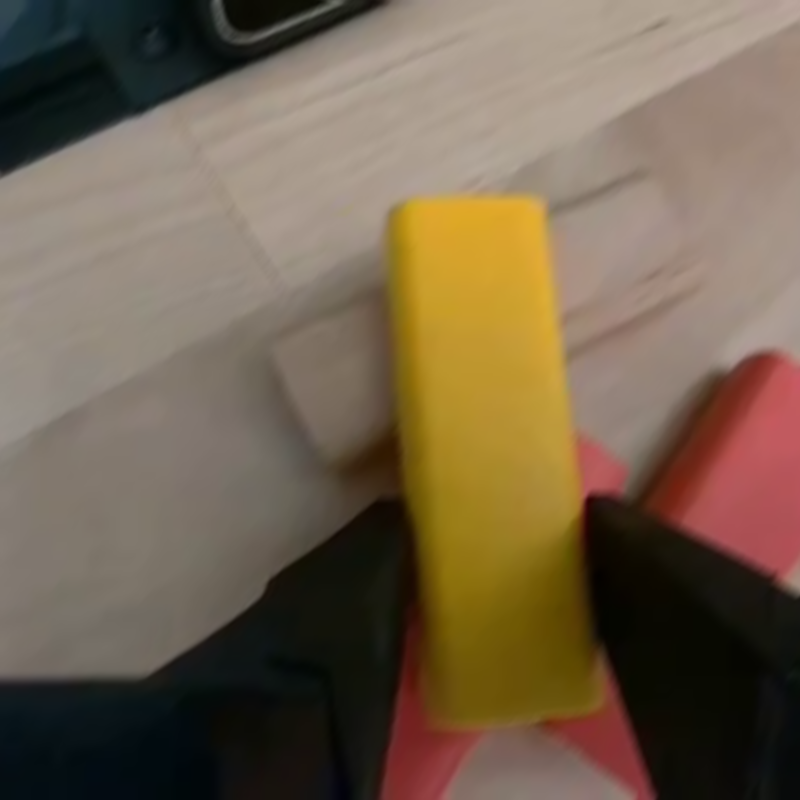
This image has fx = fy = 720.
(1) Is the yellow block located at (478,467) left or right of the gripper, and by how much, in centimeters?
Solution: left: 0.3 cm
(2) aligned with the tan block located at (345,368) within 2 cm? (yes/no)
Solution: no
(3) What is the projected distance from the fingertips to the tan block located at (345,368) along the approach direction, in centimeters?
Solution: about 1.0 cm
